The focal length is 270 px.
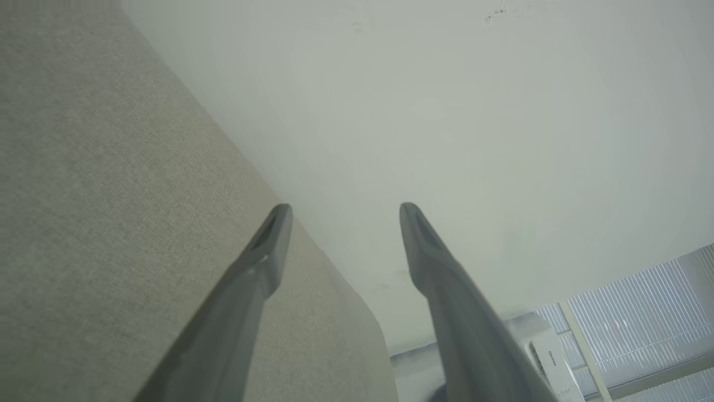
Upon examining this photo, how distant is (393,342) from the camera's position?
117.6 cm

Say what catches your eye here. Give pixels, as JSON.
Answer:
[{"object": "white appliance", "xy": [549, 357]}]

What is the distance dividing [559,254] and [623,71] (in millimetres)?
642

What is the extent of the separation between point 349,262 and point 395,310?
1.103ft

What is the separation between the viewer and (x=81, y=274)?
0.157 m

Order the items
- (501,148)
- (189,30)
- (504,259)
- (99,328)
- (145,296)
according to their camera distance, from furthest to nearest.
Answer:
(504,259) → (501,148) → (189,30) → (145,296) → (99,328)

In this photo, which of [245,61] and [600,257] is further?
[600,257]

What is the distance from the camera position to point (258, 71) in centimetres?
53.0

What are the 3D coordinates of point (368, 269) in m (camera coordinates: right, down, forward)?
(0.047, 0.254, 0.893)

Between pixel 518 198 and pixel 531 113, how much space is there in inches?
10.39

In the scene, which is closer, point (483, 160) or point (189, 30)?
point (189, 30)

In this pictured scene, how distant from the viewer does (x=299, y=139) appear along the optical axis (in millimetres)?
617

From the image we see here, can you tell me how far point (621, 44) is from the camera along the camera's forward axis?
571 millimetres

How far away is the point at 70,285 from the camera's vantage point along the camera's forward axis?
5.90 inches

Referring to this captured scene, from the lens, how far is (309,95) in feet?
1.861

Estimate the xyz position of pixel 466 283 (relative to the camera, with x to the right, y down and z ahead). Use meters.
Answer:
(0.029, 0.024, 0.070)

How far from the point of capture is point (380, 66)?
55.2cm

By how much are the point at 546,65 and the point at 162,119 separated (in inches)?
28.65
